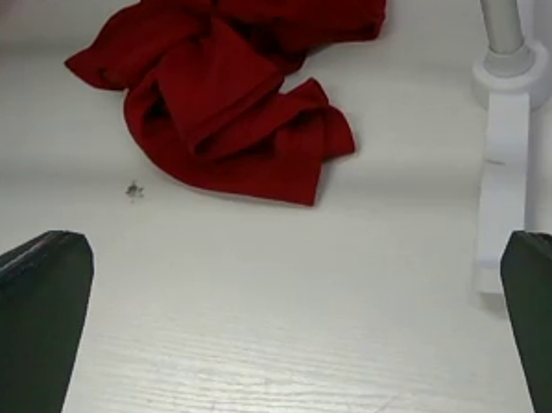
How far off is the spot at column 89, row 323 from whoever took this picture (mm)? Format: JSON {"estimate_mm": 536}
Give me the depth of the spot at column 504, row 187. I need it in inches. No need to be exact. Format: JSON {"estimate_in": 19}
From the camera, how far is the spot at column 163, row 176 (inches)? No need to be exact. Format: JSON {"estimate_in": 24}
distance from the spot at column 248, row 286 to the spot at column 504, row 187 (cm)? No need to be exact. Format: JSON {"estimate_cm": 19}
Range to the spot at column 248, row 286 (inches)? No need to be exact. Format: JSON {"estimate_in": 20}
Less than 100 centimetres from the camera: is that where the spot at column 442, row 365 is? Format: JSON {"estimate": true}
